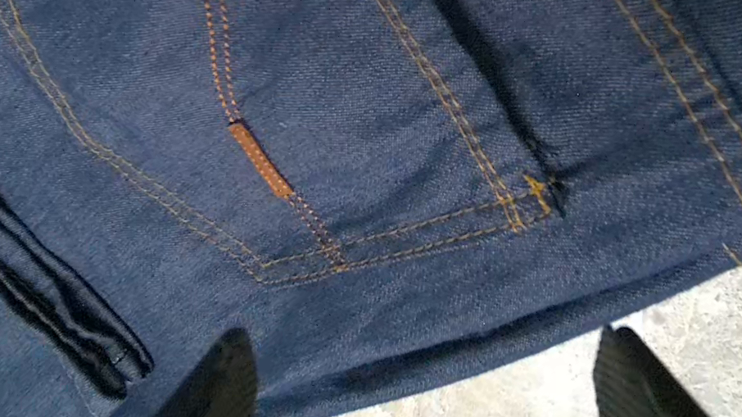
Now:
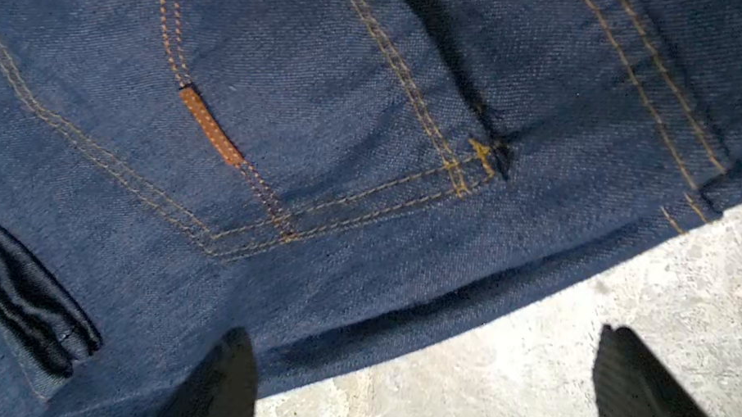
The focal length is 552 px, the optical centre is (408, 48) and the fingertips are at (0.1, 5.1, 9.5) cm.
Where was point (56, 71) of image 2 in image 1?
[109, 109]
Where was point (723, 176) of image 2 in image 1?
out of view
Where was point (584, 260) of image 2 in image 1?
[640, 292]
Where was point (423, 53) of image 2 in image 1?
[475, 91]
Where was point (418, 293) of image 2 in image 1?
[473, 325]
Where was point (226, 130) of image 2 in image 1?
[276, 164]
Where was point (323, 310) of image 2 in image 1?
[376, 340]
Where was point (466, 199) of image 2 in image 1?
[521, 234]
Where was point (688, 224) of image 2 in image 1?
out of view
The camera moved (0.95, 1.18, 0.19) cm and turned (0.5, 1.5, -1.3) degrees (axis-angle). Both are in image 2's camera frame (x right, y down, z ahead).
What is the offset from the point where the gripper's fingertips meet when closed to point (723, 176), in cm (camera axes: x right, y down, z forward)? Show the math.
In image 1: out of view, so can't triangulate
Estimated depth ≈ 13.7 cm
Right of the camera ≈ 7.8 cm
Down from the camera ≈ 3.0 cm
Offset = (right, down, depth) - fingertips = (7.8, 3.0, 13.7) - (0.1, 5.1, 9.5) = (7.7, -2.1, 4.2) cm
Between the fingers? no
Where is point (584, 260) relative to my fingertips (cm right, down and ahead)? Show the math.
In image 1: (640, 292)
Lens distortion: small
Without the rotation = (640, 292) rotated by (-0.5, -1.5, 1.3) degrees = (618, 300)
Disparity in y = 300 - 260 = 40 px
Pixels from centre = 300 - 48 = 252 px
Depth = (focal length × move down - pixels from centre × move ahead) / disparity = (552 × 1.18 - 252 × 0.19) / 40 = (651.36 - 47.88) / 40 = 603.48 / 40 = 15.1 cm
Right of the camera ≈ 4.8 cm
Down from the camera ≈ 5.4 cm
Offset = (right, down, depth) - fingertips = (4.8, 5.4, 15.1) - (0.1, 5.1, 9.5) = (4.7, 0.3, 5.6) cm
Between the fingers? no
